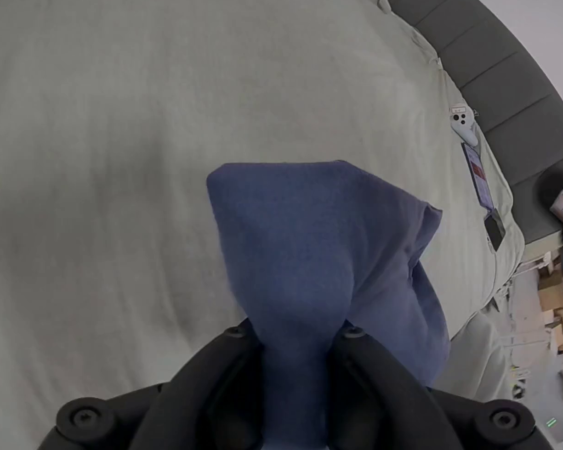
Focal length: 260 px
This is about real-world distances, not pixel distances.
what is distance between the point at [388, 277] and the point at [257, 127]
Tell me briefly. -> Somewhere around 15.3 centimetres.
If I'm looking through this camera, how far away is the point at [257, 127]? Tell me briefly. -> The point at [257, 127] sits about 20.7 centimetres away.
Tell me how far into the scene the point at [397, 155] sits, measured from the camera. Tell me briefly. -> It's roughly 31.0 centimetres from the lens.
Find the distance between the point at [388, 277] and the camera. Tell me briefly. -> It's roughly 14.1 centimetres from the lens.
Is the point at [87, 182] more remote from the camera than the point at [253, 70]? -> No.
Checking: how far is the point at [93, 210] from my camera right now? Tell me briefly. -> The depth is 12.8 centimetres.
